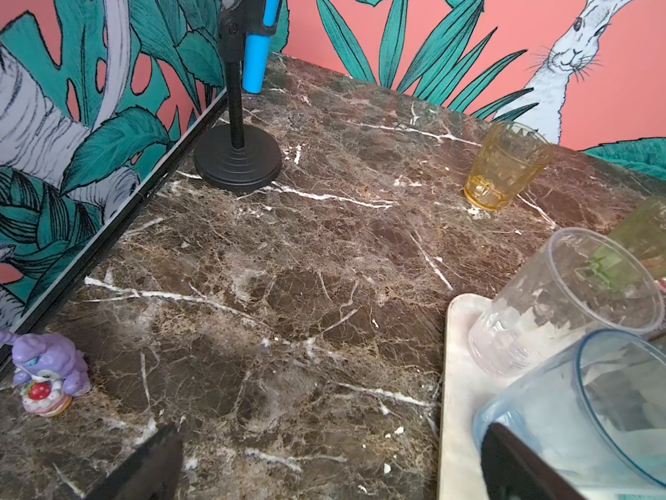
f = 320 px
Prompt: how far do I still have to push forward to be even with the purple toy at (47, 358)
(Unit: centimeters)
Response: 11.4 cm

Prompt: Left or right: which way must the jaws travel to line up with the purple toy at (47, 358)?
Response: left

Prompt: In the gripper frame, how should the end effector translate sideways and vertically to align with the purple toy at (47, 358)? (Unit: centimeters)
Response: 19.4 cm to the left, 7.4 cm down

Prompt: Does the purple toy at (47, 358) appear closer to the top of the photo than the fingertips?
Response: yes

